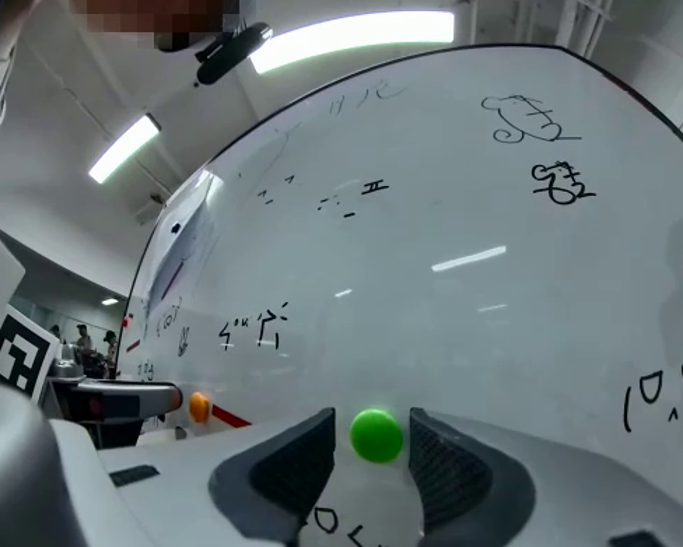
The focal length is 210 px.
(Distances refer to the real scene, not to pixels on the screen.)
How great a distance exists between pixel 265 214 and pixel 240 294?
0.317 feet

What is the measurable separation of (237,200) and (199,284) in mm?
132

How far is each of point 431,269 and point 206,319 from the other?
235 mm

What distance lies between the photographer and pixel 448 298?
0.360ft

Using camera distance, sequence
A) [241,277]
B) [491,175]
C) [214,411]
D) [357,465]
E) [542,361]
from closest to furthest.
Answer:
[542,361] → [357,465] → [491,175] → [214,411] → [241,277]

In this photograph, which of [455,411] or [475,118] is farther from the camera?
[475,118]

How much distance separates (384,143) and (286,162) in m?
0.143

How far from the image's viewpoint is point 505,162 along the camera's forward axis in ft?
0.424

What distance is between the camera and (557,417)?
5.5cm

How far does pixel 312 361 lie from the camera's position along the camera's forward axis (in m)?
0.134

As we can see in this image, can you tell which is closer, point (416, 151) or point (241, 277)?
point (416, 151)

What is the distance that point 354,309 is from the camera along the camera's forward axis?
135 mm

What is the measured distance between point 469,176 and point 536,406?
0.158 m

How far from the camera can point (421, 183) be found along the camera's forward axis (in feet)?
0.513

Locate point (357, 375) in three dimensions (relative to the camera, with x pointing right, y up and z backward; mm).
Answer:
(8, -60, -116)

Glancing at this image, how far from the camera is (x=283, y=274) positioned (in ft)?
0.600

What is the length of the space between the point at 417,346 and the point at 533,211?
0.118 meters

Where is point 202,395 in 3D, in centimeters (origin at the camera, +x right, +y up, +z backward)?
(-14.2, -11.4, -17.4)

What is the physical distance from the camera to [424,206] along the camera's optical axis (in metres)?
0.145

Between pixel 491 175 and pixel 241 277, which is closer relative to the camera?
pixel 491 175

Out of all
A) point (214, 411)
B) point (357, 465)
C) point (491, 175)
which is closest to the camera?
point (357, 465)

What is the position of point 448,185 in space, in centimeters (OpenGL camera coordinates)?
(7.8, 6.9, -14.4)

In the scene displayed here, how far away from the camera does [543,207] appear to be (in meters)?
0.102
